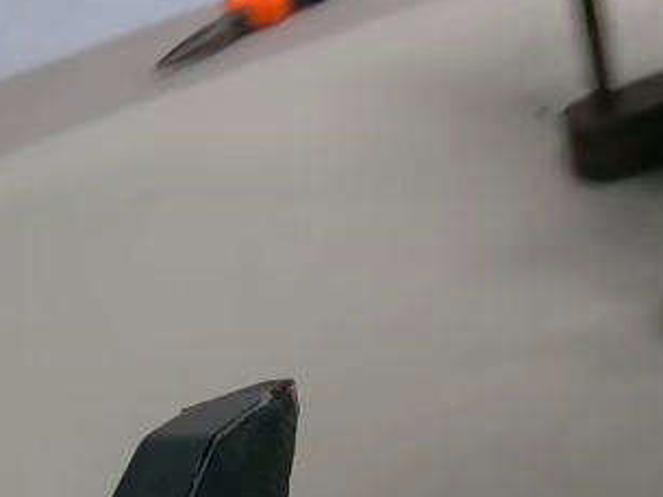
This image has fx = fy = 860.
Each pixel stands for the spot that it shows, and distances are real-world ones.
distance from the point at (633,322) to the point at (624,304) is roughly 0.7 centimetres
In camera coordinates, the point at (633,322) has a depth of 18.8 centimetres.
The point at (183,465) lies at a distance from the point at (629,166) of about 20.9 centimetres.
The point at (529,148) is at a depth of 28.5 centimetres.
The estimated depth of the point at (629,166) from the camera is 25.2 centimetres.
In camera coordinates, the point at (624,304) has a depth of 19.4 centimetres.
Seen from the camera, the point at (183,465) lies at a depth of 7.5 centimetres.
